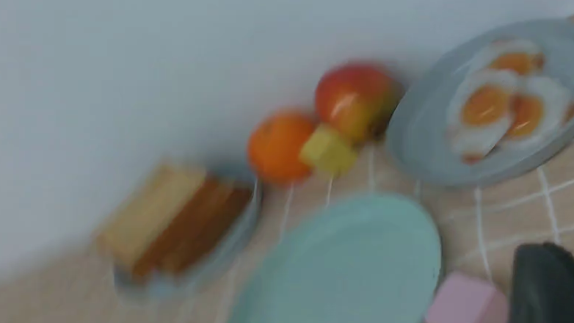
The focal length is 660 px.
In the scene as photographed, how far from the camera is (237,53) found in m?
0.682

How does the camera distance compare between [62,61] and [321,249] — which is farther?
[62,61]

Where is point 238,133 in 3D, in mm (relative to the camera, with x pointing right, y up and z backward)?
(-55, 32, -758)

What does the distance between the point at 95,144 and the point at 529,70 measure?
1.669ft

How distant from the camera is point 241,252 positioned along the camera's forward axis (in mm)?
583

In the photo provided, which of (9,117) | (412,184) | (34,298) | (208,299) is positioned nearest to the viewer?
(412,184)

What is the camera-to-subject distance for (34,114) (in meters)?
0.780

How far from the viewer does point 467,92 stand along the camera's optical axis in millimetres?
549

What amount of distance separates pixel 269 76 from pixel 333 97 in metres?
0.110

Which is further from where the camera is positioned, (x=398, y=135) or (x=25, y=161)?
(x=25, y=161)

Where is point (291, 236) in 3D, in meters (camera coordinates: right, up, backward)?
(0.003, -0.061, -0.548)

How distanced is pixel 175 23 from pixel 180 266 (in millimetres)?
240

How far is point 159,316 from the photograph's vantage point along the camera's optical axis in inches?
22.81

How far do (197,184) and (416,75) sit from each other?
242 millimetres

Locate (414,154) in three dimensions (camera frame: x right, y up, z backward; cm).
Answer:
(10.4, 0.6, -54.2)

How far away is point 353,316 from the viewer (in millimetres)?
461

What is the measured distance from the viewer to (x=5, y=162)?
842 mm

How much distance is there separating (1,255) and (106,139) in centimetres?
23.2

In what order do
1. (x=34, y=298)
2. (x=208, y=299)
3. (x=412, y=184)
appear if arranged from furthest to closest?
(x=34, y=298) > (x=208, y=299) > (x=412, y=184)

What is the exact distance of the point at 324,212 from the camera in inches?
21.55

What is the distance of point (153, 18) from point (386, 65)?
0.782 feet

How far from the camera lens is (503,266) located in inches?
16.64

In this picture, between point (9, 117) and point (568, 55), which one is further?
point (9, 117)
